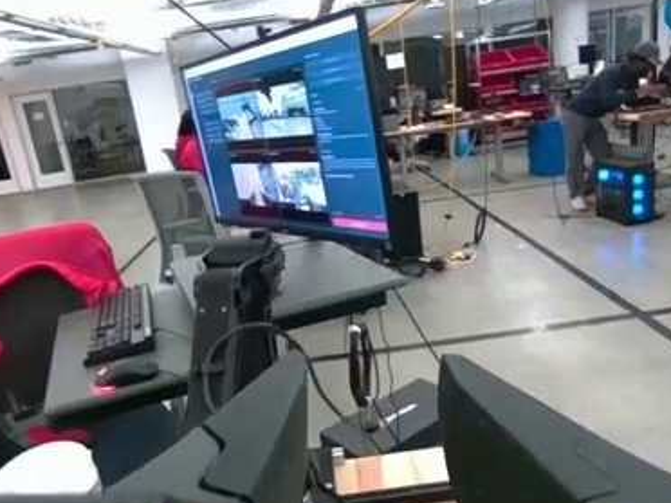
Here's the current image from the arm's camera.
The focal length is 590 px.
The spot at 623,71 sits sixteen feet from the camera.
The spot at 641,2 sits eighteen feet from the camera.
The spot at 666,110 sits sixteen feet from the camera.
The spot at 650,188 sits fifteen feet from the camera.
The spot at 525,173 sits twenty-one feet from the camera.
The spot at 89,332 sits five feet from the camera.
